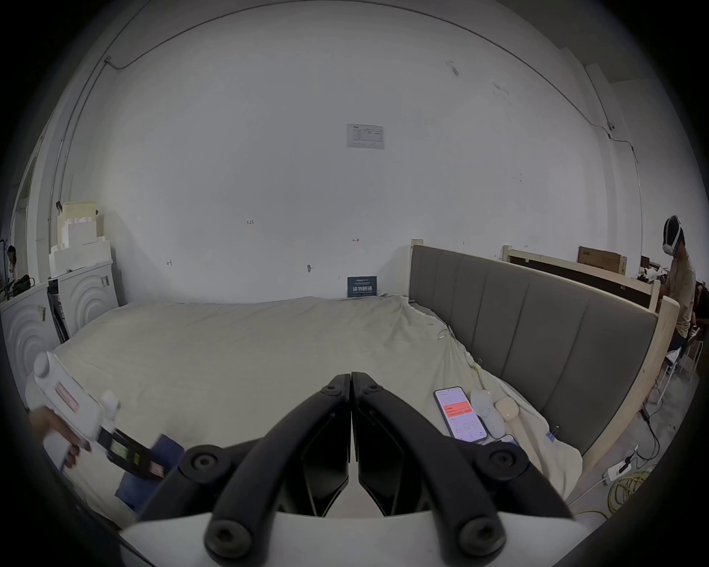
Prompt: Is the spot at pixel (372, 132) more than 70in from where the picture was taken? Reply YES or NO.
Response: NO.

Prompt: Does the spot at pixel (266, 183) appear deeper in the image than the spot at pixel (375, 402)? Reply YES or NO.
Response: YES.

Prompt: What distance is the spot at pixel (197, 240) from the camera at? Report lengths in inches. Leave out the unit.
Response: 41.1

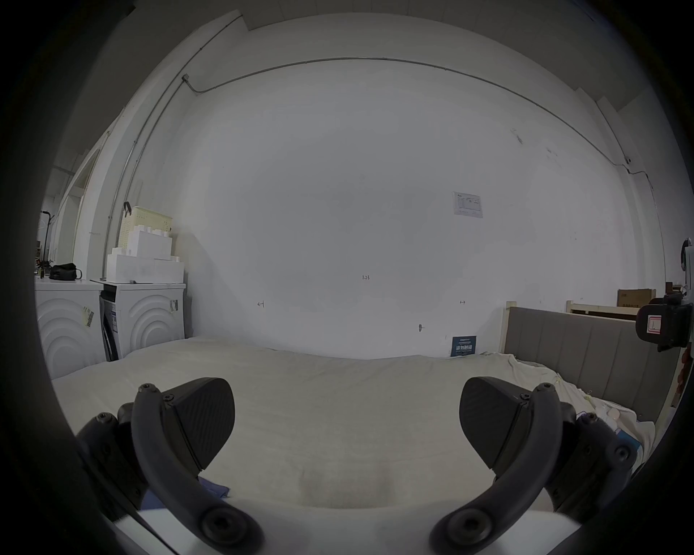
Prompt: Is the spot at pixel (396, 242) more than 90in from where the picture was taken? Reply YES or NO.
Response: NO.

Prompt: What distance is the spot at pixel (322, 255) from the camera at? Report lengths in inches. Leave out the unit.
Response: 47.1

